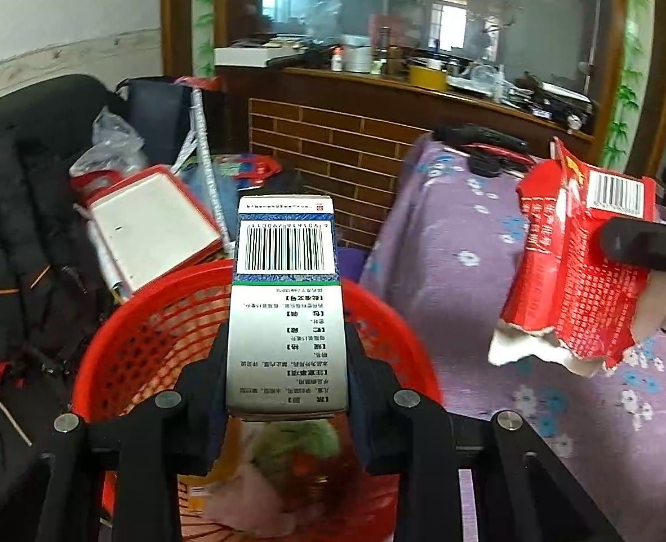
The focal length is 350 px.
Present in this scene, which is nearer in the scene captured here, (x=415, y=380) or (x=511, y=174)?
(x=415, y=380)

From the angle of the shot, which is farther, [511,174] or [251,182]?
[251,182]

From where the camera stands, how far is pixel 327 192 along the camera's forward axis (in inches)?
42.69

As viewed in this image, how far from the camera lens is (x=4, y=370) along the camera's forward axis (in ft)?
1.366

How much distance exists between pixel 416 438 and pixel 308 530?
0.677 feet

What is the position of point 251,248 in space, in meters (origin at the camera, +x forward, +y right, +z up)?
(0.112, -0.027, 0.007)

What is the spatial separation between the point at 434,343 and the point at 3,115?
107.0cm

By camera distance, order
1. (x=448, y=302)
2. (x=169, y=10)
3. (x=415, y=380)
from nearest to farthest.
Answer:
1. (x=415, y=380)
2. (x=448, y=302)
3. (x=169, y=10)

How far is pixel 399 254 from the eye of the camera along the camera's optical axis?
1.672 ft

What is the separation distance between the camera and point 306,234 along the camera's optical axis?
0.116 m

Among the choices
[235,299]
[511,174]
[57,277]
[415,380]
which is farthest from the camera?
[511,174]

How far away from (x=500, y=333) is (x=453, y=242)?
25.5cm

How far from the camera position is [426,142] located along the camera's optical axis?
70.8cm

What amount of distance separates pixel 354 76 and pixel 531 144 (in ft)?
1.736

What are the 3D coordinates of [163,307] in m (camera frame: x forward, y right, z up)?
(0.212, -0.113, -0.026)

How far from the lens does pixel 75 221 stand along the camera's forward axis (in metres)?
0.527

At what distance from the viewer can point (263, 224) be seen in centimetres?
11.6

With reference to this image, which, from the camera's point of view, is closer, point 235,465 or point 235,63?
point 235,465

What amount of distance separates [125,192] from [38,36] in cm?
74.7

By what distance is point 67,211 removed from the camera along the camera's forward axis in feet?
1.655

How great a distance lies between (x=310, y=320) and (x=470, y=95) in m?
0.957

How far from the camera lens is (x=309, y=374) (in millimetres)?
94

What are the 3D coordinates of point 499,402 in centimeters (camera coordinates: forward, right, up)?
(21.5, 12.1, -9.5)
